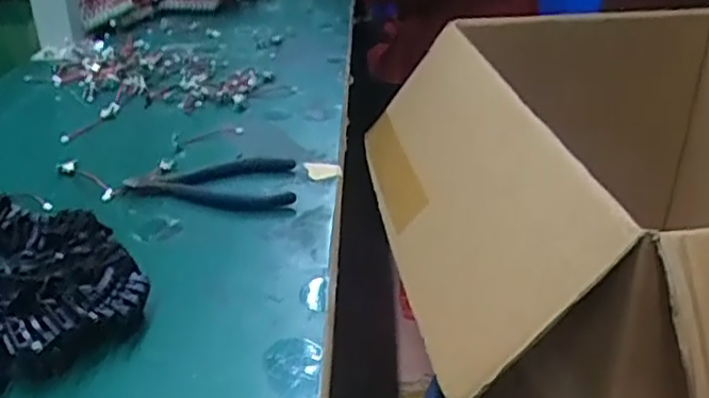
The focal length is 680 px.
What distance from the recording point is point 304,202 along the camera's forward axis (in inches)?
17.87

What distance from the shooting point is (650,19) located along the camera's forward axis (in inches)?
39.20

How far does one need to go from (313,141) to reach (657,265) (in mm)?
270

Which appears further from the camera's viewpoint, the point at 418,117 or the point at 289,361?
the point at 418,117

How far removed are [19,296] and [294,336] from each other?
0.13 meters

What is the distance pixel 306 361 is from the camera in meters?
0.32

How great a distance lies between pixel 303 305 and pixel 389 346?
1141 millimetres

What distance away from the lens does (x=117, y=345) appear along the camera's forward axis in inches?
13.09

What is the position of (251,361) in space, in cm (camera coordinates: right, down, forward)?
(-4.9, 7.7, 32.4)

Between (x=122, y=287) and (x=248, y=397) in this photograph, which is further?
(x=122, y=287)

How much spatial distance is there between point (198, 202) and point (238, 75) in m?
0.25

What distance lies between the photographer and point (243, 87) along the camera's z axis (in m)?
0.65

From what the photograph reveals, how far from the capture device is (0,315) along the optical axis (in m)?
0.32

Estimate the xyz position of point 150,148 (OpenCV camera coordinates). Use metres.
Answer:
(-0.157, -0.039, 0.526)

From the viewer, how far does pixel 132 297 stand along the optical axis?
0.33 meters

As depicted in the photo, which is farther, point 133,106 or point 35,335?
point 133,106

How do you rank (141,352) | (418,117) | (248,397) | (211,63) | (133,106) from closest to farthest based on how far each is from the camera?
(248,397), (141,352), (133,106), (211,63), (418,117)

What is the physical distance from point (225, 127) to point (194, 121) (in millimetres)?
31

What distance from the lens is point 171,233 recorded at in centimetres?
42.4

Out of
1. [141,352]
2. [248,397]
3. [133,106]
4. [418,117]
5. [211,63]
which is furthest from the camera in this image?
[418,117]

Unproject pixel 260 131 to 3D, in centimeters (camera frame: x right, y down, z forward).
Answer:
(-7.9, -5.6, 56.8)

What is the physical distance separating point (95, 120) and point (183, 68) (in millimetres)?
145

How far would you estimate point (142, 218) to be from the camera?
1.454 feet
